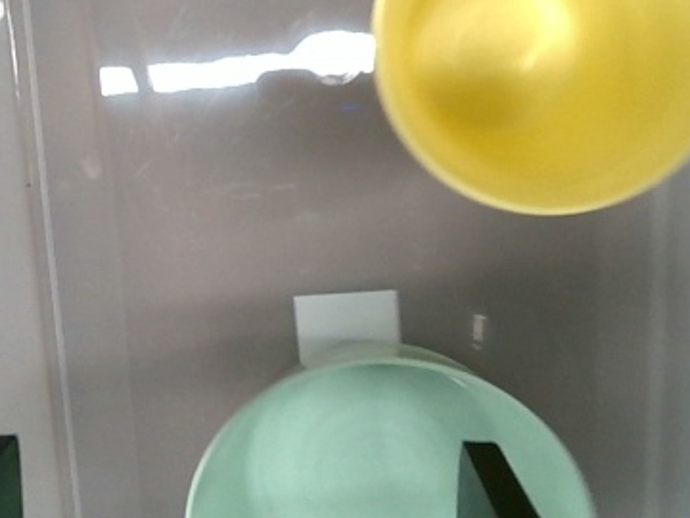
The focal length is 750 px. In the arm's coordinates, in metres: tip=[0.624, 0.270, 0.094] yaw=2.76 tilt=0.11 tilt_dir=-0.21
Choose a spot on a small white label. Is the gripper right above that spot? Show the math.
Small white label: at (347, 319)
Spot straight below the gripper: (291, 348)
Gap right in the image ~ 0.020 m
Gap up in the image ~ 0.010 m
Image right, in the arm's axes = (cos(yaw), sin(yaw)) = (cos(2.76), sin(2.76)) = (-0.928, 0.372)
Image up, in the arm's axes = (-sin(yaw), cos(yaw)) = (-0.372, -0.928)
Move = gap right * image right + gap up * image up = 0.020 * (-0.928, 0.372) + 0.010 * (-0.372, -0.928) = (-0.022, -0.002) m
New position = tip + move = (0.624, 0.270) + (-0.022, -0.002) = (0.602, 0.268) m
Length of the move = sqrt((-0.022)**2 + (-0.002)**2) = 0.022 m
Lined up (within 0.02 m)? 0.022 >= 0.02, so no
